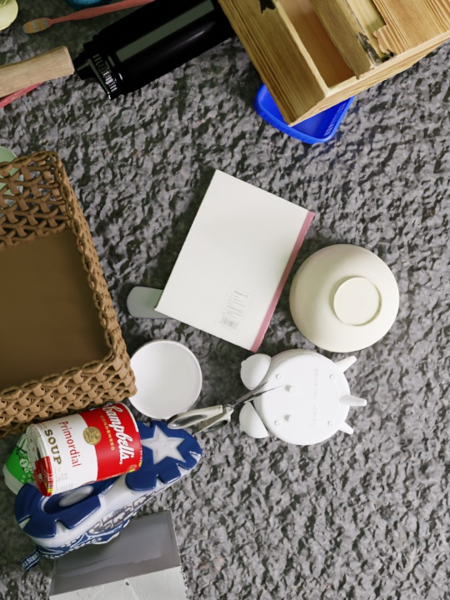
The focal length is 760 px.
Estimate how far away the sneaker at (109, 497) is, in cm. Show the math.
Edge pixels: (24, 533), (196, 438)
Actual size parallel to the image plane ≈ 25.7 cm
Size in the image = sqrt((196 - 24)^2 + (533 - 438)^2) = 196 px
Distance from the camera = focal length * actual size / size in the image = 760 * 25.7 / 196 = 99.7 cm
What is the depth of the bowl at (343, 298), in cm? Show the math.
Edge pixels: (288, 298), (399, 298)
Actual size parallel to the image plane ≈ 14.8 cm
Size in the image = 399 - 288 = 111 px
Distance from the camera = focal length * actual size / size in the image = 760 * 14.8 / 111 = 101.3 cm
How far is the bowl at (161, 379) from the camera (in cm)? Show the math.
Edge pixels: (165, 339), (165, 419)
Actual size parallel to the image plane ≈ 10.8 cm
Size in the image = 419 - 339 = 80 px
Distance from the camera = focal length * actual size / size in the image = 760 * 10.8 / 80 = 102.6 cm
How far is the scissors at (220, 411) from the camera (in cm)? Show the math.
Edge pixels: (167, 425), (289, 386)
Actual size parallel to the image plane ≈ 16.8 cm
Size in the image = sqrt((289 - 167)^2 + (425 - 386)^2) = 128 px
Distance from the camera = focal length * actual size / size in the image = 760 * 16.8 / 128 = 99.8 cm
